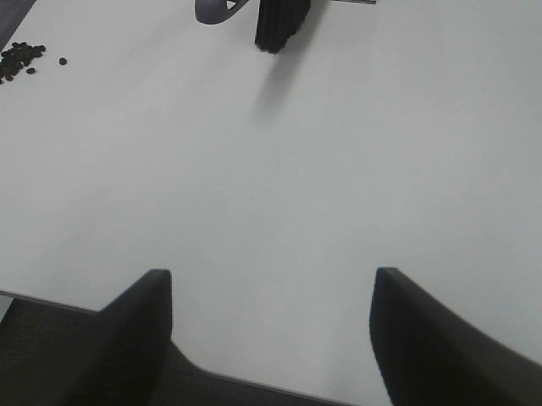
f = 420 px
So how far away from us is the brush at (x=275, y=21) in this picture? Close to 49.3 cm.
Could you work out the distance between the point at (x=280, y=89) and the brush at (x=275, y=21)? My estimate is 8.4 cm.
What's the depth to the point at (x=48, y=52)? The depth is 52.0 cm.
